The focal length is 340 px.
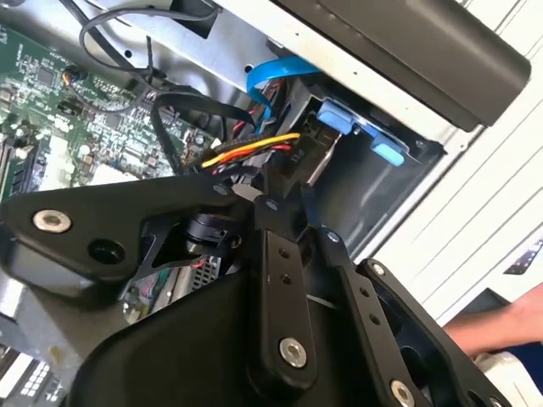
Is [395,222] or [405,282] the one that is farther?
[405,282]

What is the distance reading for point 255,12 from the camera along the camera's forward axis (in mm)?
125

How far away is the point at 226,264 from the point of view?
11.3 centimetres

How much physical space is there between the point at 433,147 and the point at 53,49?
0.978 feet

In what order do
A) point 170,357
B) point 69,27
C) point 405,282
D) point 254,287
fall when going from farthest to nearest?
point 405,282 > point 69,27 > point 254,287 > point 170,357

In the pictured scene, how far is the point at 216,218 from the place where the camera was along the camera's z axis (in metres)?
0.10

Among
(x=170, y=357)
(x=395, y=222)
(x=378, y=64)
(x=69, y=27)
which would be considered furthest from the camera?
(x=69, y=27)

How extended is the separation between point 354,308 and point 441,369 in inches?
1.09

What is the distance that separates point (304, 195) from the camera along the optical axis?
14.7 cm

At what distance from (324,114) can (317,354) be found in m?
0.11

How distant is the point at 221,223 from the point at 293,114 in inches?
3.22

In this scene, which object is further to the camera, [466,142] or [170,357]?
[466,142]

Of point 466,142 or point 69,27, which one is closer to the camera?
point 466,142

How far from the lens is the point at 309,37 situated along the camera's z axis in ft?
0.42

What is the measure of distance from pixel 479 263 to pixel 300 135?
358 mm

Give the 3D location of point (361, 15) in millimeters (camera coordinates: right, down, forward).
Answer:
(34, -70, 126)

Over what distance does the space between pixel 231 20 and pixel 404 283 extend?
0.36 meters

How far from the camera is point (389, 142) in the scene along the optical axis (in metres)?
0.16

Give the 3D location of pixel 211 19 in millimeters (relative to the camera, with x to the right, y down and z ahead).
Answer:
(-33, -102, 188)

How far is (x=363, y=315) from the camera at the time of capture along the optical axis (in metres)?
0.08

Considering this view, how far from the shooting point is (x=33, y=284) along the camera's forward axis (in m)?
0.07

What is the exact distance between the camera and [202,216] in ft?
0.34

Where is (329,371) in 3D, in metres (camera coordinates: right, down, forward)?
(0.013, 0.037, 0.073)
